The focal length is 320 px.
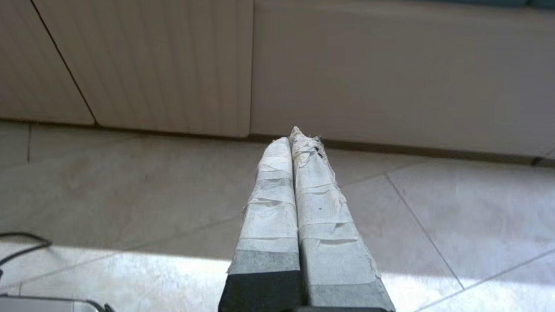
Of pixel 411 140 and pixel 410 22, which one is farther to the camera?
pixel 411 140

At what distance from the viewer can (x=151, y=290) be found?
2.153ft

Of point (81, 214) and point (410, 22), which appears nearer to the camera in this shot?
point (410, 22)

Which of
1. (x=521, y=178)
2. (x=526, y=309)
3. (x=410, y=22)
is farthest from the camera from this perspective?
(x=521, y=178)

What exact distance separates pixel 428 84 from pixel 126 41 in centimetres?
65.3

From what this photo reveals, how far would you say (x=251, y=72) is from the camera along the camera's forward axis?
2.321ft

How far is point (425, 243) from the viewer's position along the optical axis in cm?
78.2

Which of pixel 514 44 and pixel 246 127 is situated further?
pixel 246 127

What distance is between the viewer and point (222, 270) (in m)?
0.693

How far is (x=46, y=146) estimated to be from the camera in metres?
0.855

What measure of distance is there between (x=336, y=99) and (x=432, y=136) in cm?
29.9

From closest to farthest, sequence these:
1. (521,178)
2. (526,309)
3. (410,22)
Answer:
(410,22) < (526,309) < (521,178)

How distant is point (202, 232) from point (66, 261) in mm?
299

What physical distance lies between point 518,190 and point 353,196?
466 millimetres

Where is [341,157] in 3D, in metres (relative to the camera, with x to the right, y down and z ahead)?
(0.179, 0.006, 0.908)

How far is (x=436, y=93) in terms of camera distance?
0.751m

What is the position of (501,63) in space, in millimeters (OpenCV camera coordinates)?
(462, -191, 683)

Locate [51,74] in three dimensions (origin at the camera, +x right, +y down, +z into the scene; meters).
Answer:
(-0.518, -0.188, 0.717)

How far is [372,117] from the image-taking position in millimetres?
819

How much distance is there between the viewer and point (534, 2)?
2.121 feet

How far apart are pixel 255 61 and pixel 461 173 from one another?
2.122 ft

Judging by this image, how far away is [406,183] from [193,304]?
610 mm

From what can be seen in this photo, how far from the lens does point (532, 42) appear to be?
644 mm
